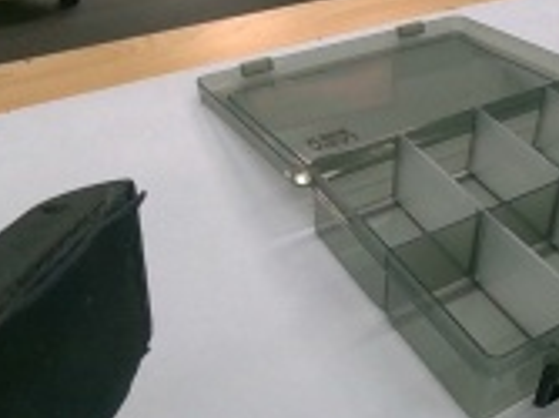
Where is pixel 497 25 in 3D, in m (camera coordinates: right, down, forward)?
(0.162, -0.137, 0.519)

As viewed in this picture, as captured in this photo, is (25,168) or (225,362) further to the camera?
(25,168)

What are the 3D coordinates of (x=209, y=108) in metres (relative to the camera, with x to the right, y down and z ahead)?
(-0.039, -0.059, 0.435)

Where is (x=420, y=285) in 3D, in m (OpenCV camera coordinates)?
(0.053, 0.029, 0.270)

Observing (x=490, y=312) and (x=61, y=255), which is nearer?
(x=61, y=255)

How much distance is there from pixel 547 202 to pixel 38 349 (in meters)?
0.286

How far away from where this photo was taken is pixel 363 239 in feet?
0.977

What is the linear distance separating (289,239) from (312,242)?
11 millimetres

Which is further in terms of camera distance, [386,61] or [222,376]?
[386,61]

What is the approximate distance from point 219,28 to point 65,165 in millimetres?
210

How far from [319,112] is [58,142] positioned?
0.143 meters

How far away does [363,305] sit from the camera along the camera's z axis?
31.6 centimetres

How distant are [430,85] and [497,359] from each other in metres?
0.242

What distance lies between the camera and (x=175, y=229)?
35.8 centimetres

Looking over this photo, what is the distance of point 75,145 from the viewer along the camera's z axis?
0.412 meters

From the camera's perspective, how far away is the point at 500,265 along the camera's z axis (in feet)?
0.984

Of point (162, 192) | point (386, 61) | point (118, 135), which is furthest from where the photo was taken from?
point (386, 61)

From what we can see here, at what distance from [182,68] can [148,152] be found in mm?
127

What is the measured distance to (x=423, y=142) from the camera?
1.164 feet

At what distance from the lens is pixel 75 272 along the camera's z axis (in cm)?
7.8

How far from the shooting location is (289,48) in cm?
48.1

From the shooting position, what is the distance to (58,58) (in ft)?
1.741

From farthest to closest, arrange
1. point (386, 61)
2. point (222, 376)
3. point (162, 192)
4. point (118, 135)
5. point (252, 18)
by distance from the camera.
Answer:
point (252, 18)
point (386, 61)
point (118, 135)
point (162, 192)
point (222, 376)
